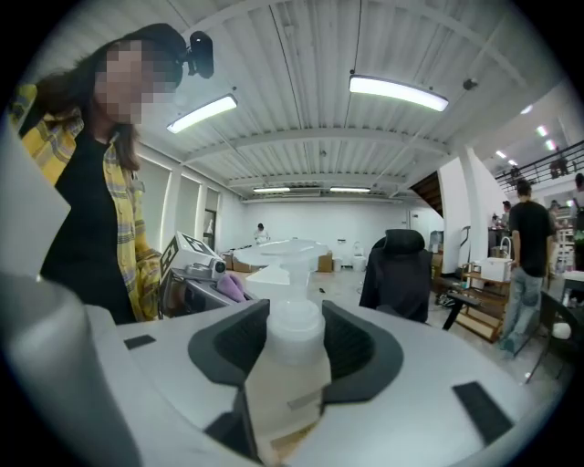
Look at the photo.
> does the camera sit more than 7 m from pixel [265, 185]
Answer in JSON.
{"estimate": false}
> How far does pixel [194, 227] lie from the point of view of this shot? Report lengths in m. Answer in JSON.
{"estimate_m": 3.71}
> How far off is pixel [318, 122] from whoever took this picture? Report lengths in m. Answer in JSON.
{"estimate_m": 1.88}
